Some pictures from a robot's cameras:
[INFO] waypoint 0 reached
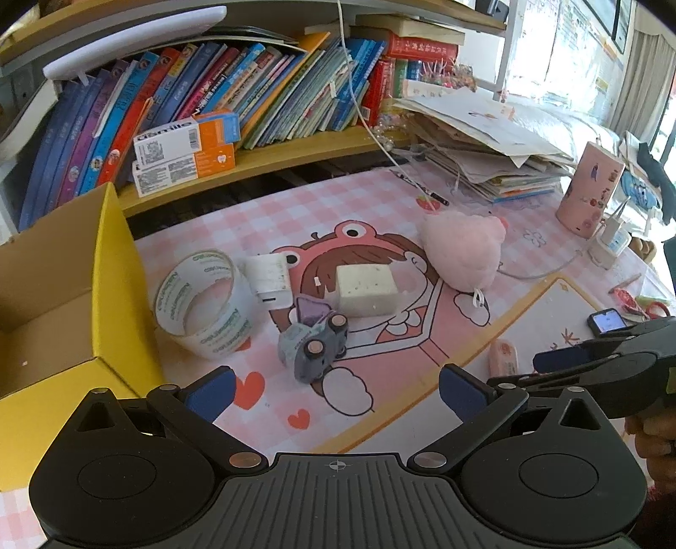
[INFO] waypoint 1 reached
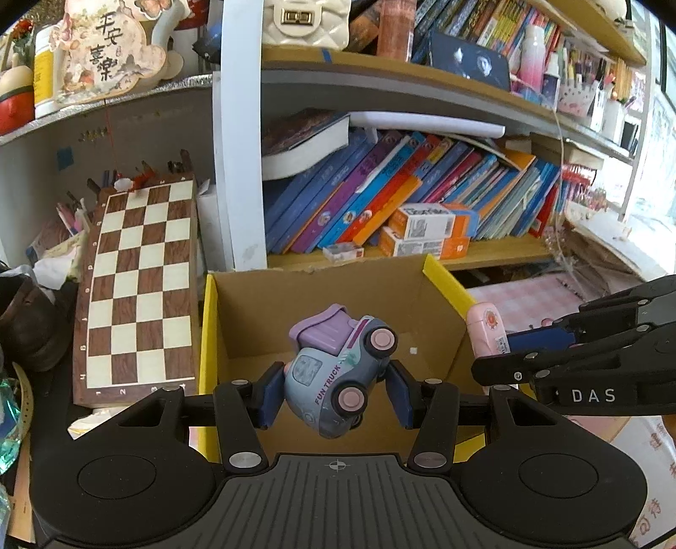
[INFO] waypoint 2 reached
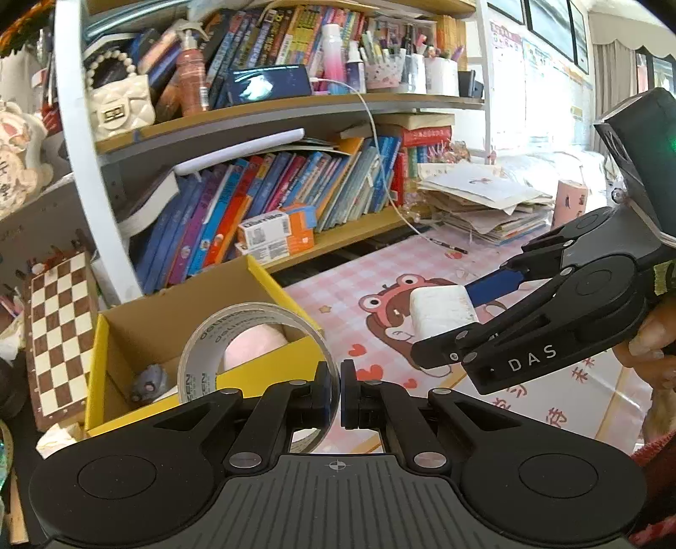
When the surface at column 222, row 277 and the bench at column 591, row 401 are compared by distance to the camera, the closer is the bench at column 591, row 401.
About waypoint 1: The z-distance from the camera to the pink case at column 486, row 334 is 0.18m.
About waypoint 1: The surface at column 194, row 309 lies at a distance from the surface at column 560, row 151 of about 0.79m.
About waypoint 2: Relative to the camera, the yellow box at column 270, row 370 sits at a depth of 0.26m.
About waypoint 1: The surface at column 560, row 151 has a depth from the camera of 0.55m.
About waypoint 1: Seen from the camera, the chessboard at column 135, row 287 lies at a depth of 0.29m.
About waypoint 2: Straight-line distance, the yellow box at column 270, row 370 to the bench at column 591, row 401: 0.38m.
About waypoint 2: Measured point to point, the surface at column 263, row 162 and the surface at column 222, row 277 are 0.26m apart.
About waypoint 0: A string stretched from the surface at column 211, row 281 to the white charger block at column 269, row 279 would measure 0.06m.
